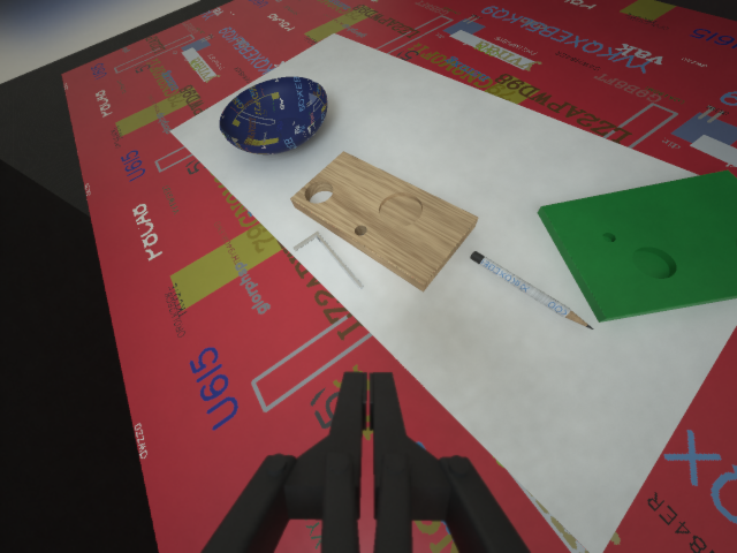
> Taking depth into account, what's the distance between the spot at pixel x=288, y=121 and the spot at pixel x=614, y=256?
41 cm.
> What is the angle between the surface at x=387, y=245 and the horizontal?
0 degrees.
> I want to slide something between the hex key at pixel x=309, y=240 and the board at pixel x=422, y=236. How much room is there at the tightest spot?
1 cm.
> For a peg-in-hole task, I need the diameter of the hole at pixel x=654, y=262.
3 cm.
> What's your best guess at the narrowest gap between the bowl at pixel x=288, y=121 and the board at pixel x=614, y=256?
26 cm.
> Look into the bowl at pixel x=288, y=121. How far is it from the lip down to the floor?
3 cm.
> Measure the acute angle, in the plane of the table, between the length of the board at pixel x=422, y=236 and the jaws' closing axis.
40 degrees.
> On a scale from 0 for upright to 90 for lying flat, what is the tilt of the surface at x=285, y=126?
90 degrees.
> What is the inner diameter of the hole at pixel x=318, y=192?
3 cm.
